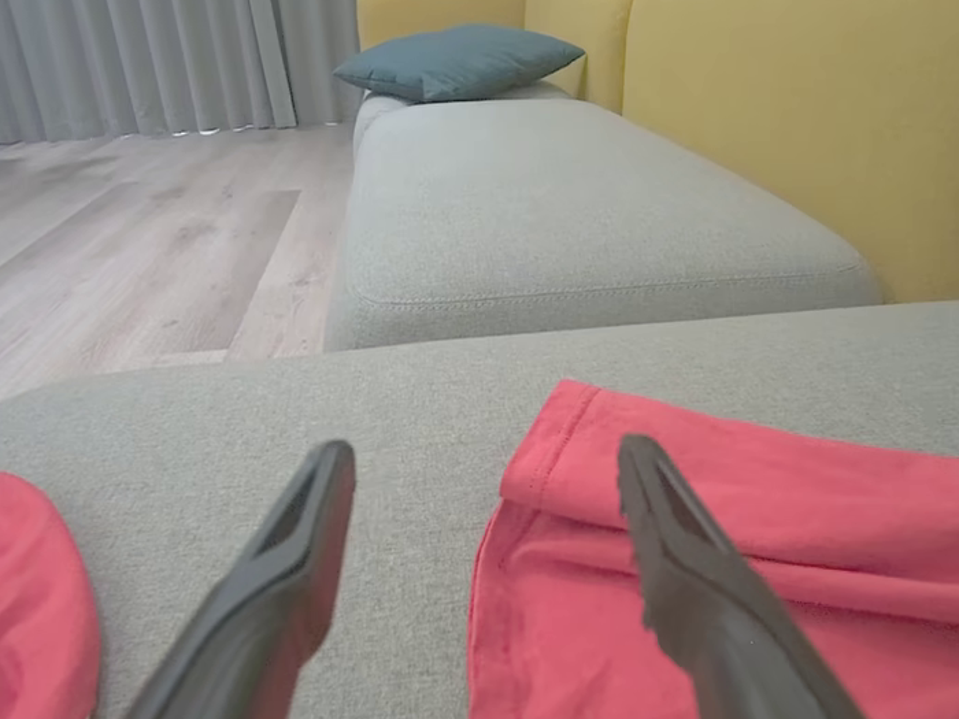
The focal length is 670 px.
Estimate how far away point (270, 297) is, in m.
1.511
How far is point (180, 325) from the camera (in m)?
1.391
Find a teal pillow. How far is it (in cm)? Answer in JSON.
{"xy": [466, 60], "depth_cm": 159.3}
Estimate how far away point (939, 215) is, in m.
0.645
